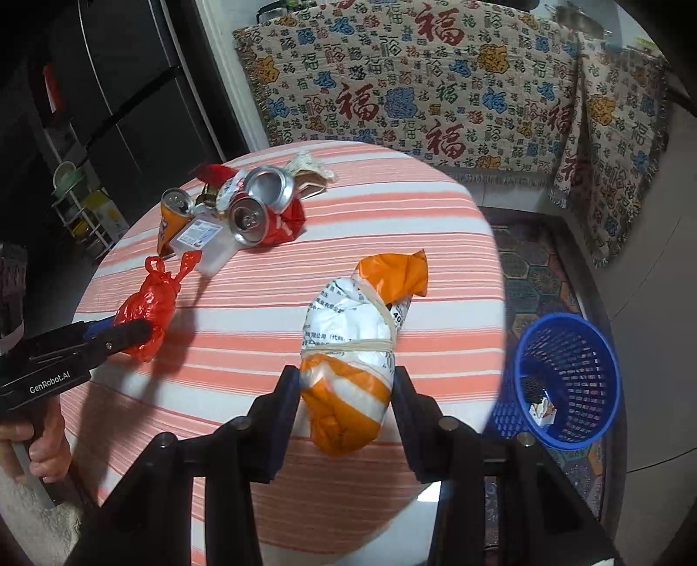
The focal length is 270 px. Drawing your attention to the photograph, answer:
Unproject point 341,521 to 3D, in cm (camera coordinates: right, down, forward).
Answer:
(-0.2, 13.3, 12.1)

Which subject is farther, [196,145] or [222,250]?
[196,145]

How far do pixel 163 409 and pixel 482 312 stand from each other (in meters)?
0.273

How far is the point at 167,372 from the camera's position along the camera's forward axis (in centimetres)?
19.8

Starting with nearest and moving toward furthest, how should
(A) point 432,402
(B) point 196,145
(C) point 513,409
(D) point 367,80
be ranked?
(A) point 432,402 < (C) point 513,409 < (D) point 367,80 < (B) point 196,145

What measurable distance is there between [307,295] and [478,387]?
151mm

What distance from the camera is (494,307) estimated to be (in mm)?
187

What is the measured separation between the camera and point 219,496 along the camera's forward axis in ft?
0.155

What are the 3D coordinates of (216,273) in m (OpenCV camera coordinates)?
(-0.137, -0.029, 0.264)

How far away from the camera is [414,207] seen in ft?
0.887

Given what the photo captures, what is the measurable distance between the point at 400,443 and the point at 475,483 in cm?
10.4

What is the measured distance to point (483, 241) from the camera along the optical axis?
0.750ft

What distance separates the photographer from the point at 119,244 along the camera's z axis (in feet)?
1.259

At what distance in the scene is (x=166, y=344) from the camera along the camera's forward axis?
0.218 meters

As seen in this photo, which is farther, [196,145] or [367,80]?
[196,145]

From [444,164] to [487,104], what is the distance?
23.5 centimetres

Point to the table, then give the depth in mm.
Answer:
(436, 244), 234 mm

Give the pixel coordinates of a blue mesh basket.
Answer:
(580, 357)

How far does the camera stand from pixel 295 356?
0.626ft
